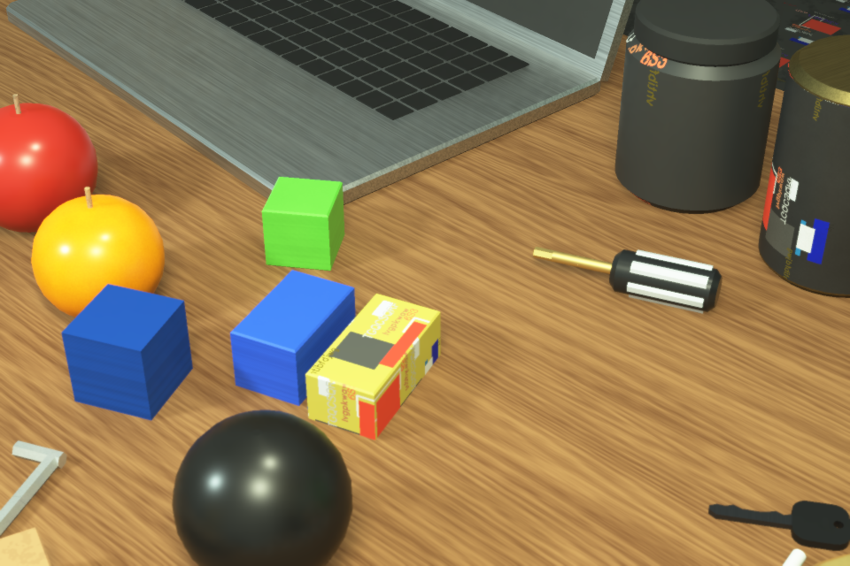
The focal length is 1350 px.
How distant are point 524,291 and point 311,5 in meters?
0.342

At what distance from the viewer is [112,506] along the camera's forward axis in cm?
54.8

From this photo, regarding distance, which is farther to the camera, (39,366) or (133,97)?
(133,97)

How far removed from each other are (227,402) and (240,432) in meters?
0.118

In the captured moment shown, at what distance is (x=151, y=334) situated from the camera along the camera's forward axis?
1.895ft

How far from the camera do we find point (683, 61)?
2.220 ft

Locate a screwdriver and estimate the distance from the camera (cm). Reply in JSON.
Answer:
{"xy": [652, 277], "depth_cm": 64.8}

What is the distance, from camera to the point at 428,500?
550 millimetres

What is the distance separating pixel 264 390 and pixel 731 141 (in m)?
0.277

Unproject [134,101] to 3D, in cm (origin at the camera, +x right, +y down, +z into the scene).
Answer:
(-17.7, -11.1, 82.1)

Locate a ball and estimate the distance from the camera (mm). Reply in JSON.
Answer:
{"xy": [262, 493], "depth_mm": 471}

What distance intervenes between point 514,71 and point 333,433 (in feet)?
1.111

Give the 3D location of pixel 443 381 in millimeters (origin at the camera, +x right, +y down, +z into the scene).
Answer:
(8, 45, 612)

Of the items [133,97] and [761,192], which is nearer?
[761,192]

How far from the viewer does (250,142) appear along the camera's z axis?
30.22 inches

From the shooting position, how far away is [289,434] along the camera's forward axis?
0.486 meters

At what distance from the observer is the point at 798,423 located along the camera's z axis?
1.931ft

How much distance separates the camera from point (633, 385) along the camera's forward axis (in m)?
0.610

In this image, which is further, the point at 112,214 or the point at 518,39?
the point at 518,39
